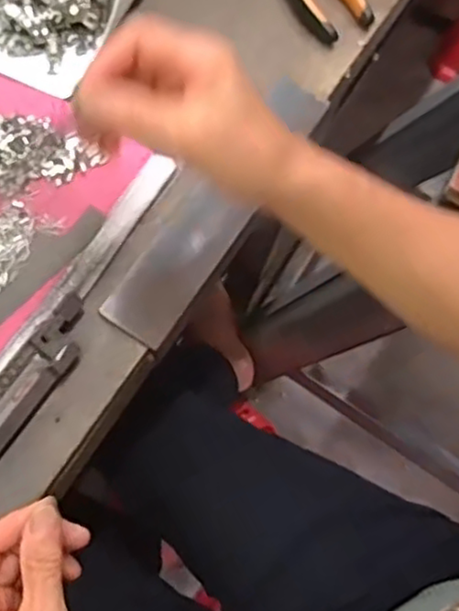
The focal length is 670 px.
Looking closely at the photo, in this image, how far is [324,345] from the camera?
3.002ft

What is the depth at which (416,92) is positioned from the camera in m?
1.407

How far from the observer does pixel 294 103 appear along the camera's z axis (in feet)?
1.717

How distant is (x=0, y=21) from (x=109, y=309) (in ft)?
0.894

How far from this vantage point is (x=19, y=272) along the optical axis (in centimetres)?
46.2

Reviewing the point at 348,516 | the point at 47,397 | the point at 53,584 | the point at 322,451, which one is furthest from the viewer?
the point at 322,451

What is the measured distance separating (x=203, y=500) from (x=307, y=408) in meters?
0.544

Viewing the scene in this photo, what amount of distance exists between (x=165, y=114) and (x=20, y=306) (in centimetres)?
20.1

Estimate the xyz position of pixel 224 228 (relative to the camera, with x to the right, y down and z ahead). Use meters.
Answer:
(-0.005, -0.058, 0.490)

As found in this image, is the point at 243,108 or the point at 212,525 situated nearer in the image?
the point at 243,108

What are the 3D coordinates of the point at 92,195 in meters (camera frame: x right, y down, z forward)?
(-0.103, -0.083, 0.484)

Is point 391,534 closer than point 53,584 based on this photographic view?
No

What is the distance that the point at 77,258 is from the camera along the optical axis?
0.471m

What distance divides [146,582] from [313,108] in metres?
0.433

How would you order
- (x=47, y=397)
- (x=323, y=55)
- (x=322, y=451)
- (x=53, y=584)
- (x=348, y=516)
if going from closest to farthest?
(x=53, y=584) → (x=47, y=397) → (x=323, y=55) → (x=348, y=516) → (x=322, y=451)

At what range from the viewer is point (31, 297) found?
458 mm

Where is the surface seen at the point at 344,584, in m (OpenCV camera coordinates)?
(0.087, 0.218, 0.590)

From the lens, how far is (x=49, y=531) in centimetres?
36.8

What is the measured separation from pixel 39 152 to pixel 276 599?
412 millimetres

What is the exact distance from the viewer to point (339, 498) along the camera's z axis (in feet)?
2.030

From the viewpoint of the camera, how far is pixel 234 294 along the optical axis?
3.515ft

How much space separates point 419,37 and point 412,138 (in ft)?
1.712

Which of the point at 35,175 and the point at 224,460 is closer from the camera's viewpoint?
the point at 35,175
